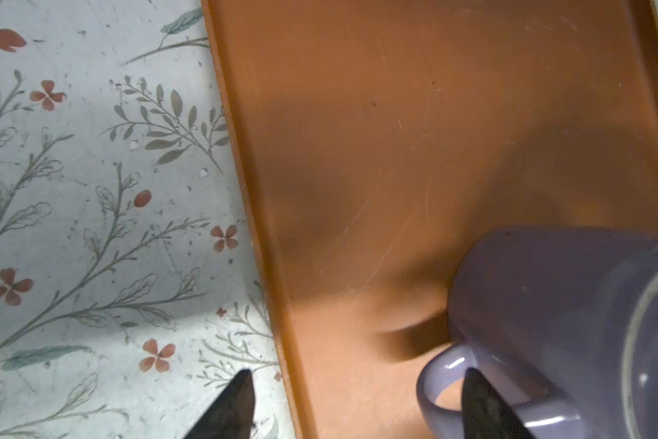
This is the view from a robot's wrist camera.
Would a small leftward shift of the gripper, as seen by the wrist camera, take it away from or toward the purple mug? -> Away from
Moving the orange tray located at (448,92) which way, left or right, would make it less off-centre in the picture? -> Left
